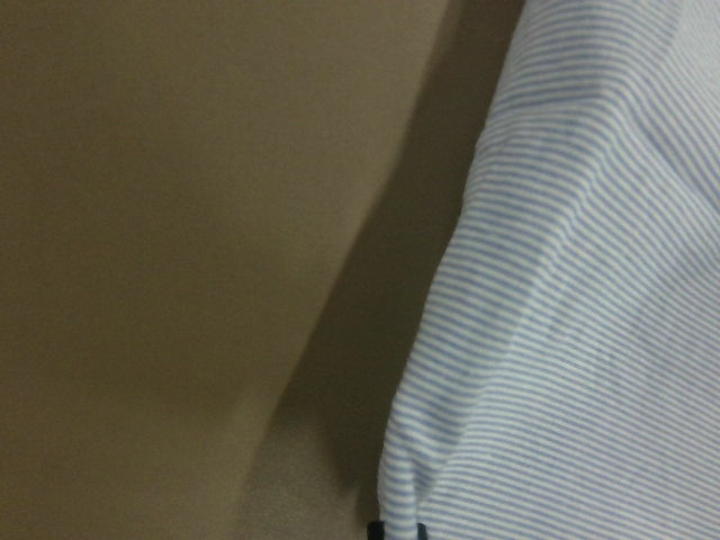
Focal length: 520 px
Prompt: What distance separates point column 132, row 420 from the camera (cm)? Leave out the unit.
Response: 14.7

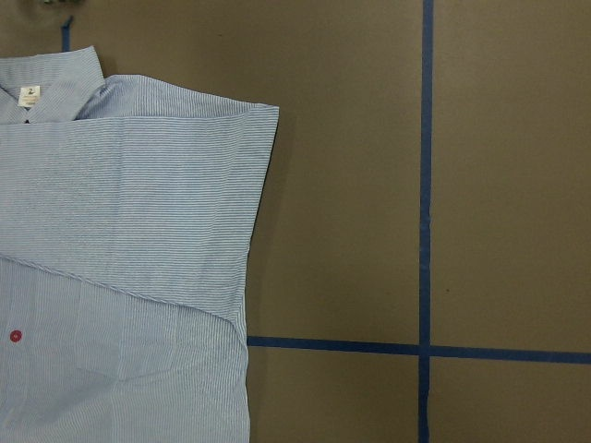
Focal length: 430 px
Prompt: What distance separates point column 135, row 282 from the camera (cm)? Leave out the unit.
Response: 44.5

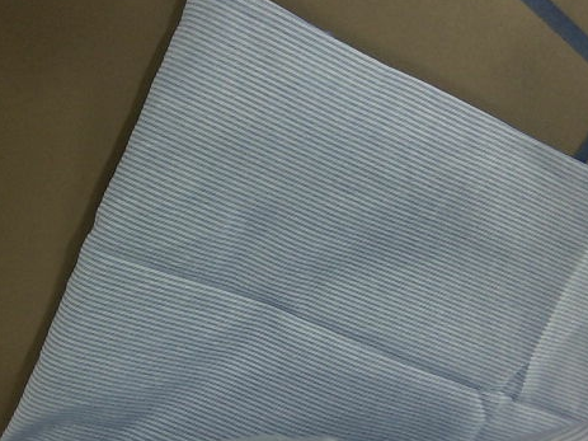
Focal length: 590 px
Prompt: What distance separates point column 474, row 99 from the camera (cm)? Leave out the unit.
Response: 29.8

